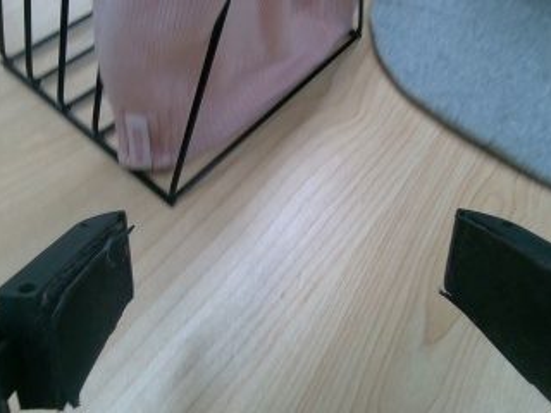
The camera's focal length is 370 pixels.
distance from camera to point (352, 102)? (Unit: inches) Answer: Approximately 9.6 in.
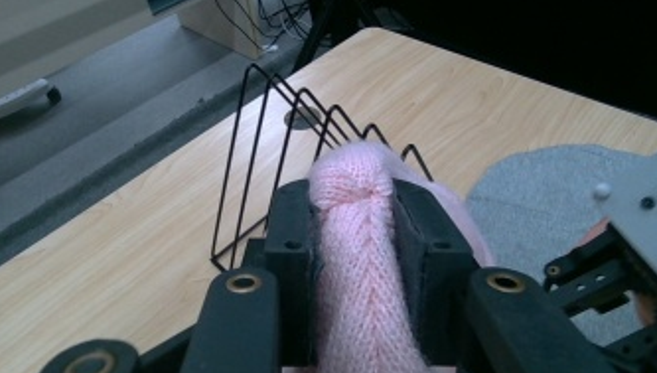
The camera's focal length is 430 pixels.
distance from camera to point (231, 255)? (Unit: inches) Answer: Approximately 16.7 in.
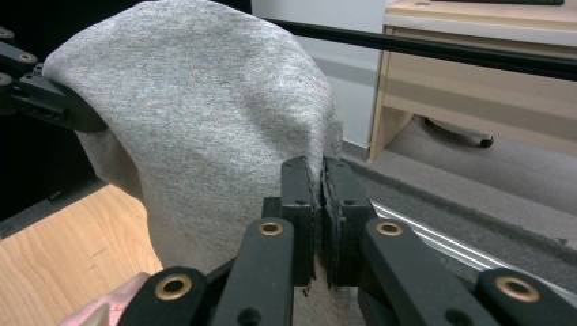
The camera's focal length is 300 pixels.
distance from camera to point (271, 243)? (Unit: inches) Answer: Approximately 2.5 in.
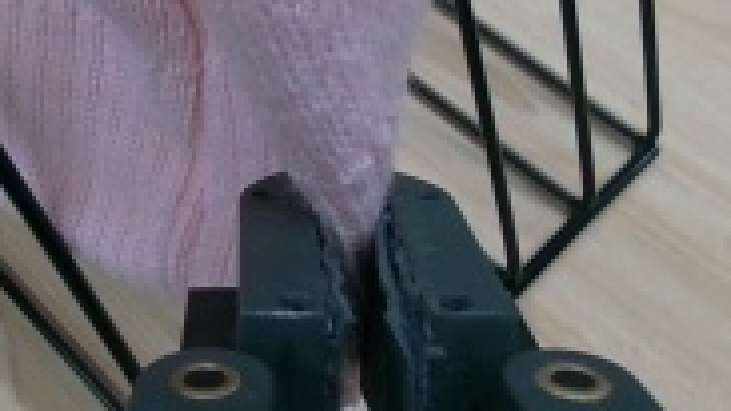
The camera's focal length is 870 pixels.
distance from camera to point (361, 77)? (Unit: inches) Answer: Approximately 3.6 in.
